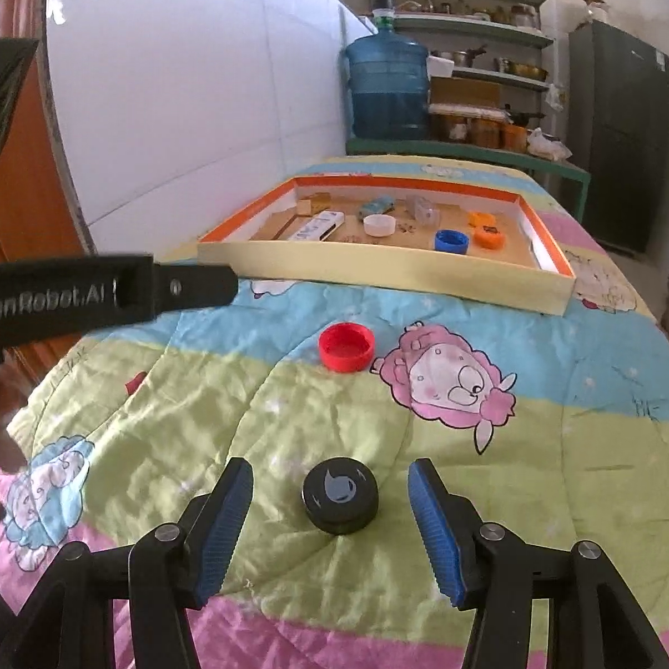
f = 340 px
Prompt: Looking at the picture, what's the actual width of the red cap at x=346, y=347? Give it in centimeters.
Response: 3.1 cm.

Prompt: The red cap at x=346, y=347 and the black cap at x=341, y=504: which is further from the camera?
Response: The red cap.

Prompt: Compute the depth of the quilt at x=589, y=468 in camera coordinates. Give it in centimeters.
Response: 12.7 cm.

